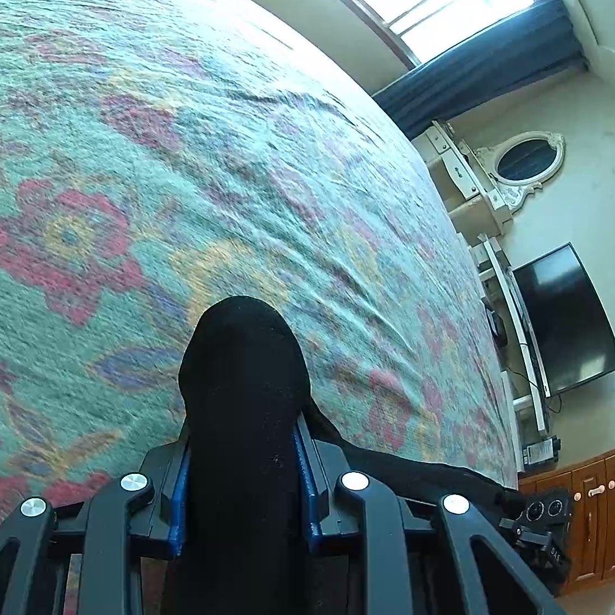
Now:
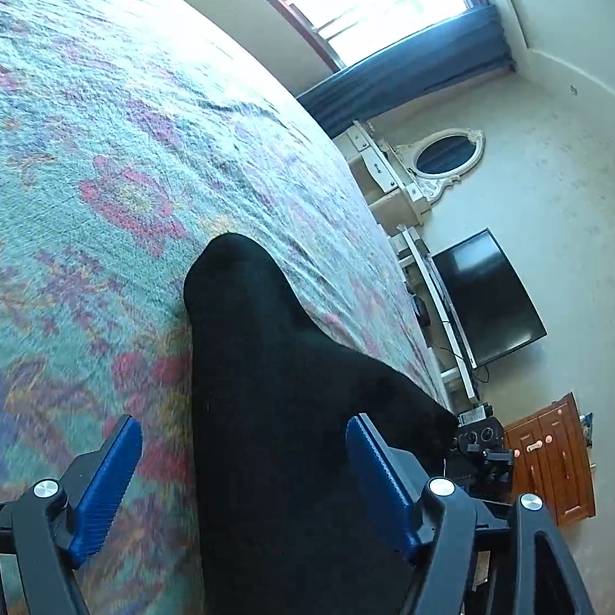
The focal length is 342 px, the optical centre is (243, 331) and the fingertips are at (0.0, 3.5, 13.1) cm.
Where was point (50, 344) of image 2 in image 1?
out of view
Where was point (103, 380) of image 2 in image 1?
out of view
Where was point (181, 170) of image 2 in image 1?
[166, 182]
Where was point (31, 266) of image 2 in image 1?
out of view
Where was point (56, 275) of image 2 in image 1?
out of view
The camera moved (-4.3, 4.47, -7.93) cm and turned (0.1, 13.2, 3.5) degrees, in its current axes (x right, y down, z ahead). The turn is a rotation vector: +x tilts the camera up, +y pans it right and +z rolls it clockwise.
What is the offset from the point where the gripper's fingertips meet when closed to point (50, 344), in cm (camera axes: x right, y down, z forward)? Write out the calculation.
Match in image 1: out of view, so can't triangulate
Estimated depth ~ 11.7 cm
Right of the camera ~ -7.4 cm
Down from the camera ~ 0.5 cm
Offset = (right, down, depth) - fingertips = (-7.4, 0.5, 11.7) - (0.0, 3.5, 13.1) = (-7.4, -3.0, -1.4) cm
Is that point where the fingertips would close? no
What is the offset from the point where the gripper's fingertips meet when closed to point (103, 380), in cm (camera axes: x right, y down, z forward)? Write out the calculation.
Match in image 1: out of view, so can't triangulate
Estimated depth ~ 12.9 cm
Right of the camera ~ -5.7 cm
Down from the camera ~ 2.0 cm
Offset = (right, down, depth) - fingertips = (-5.7, 2.0, 12.9) - (0.0, 3.5, 13.1) = (-5.7, -1.5, -0.2) cm
Is that point where the fingertips would close? no
